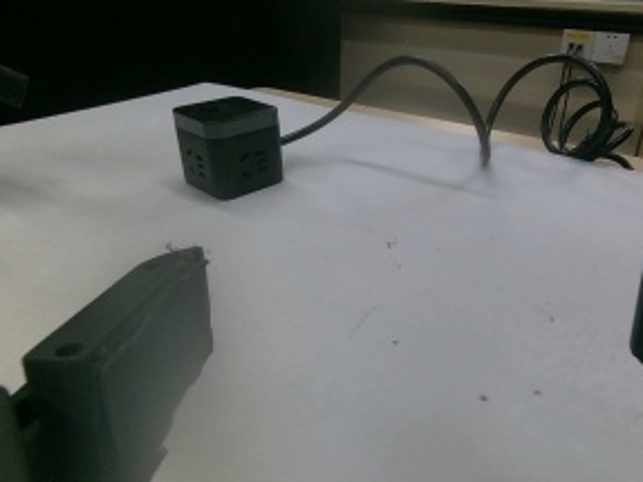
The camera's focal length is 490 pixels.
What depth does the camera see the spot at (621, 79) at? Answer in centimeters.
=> Looks like 124.9 cm.
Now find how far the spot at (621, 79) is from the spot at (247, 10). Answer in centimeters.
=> It comes to 100.3 cm.
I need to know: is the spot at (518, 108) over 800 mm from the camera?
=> Yep.
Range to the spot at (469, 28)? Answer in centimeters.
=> Maybe 143.3 cm.
